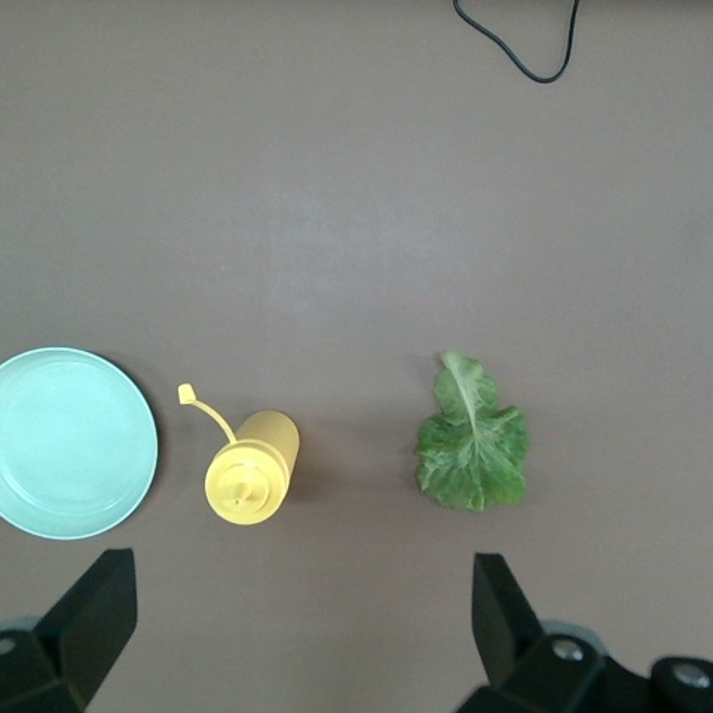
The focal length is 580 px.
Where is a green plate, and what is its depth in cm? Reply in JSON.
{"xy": [63, 446], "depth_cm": 59.7}
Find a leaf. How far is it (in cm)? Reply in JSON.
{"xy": [471, 444], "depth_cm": 58.1}
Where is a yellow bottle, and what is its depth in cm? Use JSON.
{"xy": [250, 474], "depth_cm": 43.3}
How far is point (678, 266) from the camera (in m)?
0.581
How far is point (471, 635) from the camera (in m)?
0.615
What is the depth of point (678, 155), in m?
0.572
